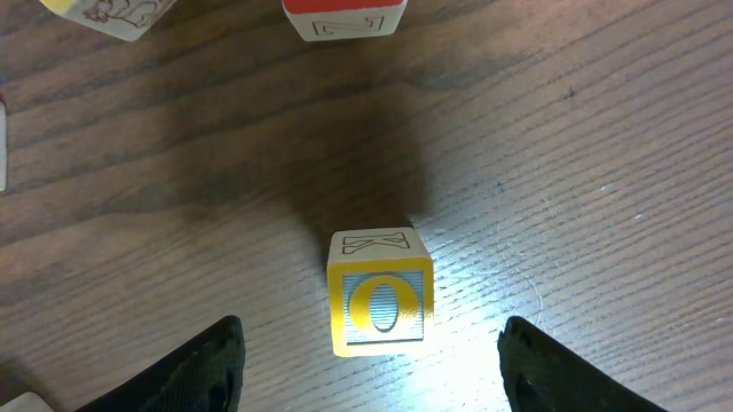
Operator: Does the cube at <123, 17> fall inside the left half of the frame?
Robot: yes
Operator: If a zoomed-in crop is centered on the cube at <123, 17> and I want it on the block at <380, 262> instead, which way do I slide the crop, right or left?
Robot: right
